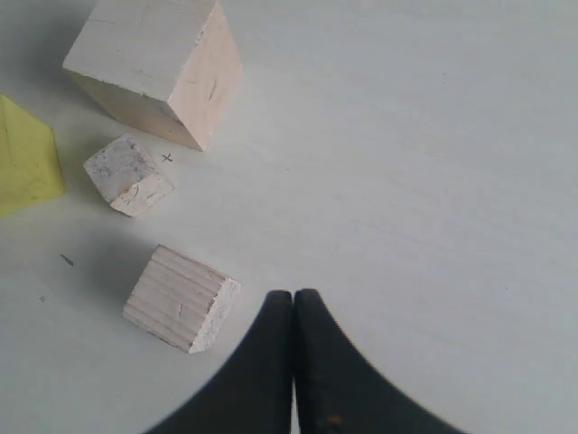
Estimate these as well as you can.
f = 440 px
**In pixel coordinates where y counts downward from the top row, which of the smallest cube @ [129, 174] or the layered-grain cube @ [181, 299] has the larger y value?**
the layered-grain cube

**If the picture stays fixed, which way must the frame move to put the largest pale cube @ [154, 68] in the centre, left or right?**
left

